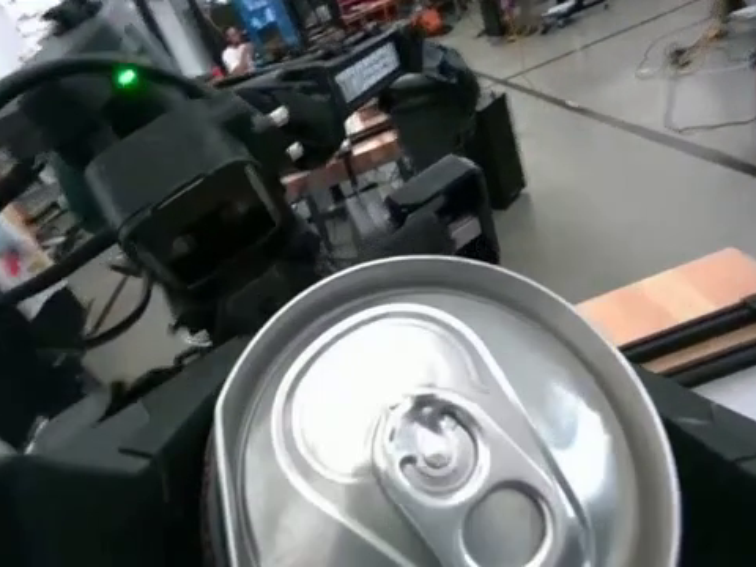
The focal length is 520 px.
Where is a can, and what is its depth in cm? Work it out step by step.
Pixel: (438, 433)
Opposite edges: (216, 411), (655, 411)
Apparent size = 655 − 216 = 439 px
Physical size ≈ 6.4 cm
Distance = focal length × physical size ÷ apparent size = 520 × 6.4 ÷ 439 = 7.6 cm
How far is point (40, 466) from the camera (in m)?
0.04
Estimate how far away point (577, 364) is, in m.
0.08
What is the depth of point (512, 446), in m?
0.07
